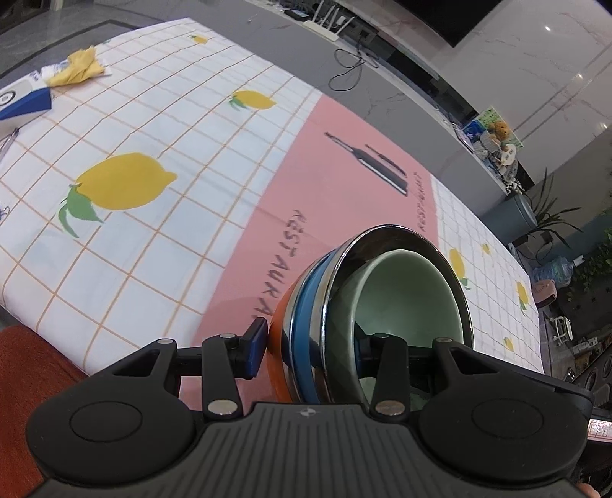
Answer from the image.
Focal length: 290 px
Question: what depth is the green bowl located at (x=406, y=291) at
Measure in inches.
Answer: 6.5 inches.

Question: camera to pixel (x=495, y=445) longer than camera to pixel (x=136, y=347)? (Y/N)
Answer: N.

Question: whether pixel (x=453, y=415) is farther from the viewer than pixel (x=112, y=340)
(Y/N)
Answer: N.

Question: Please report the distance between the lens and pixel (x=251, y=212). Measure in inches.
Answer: 11.2 inches.

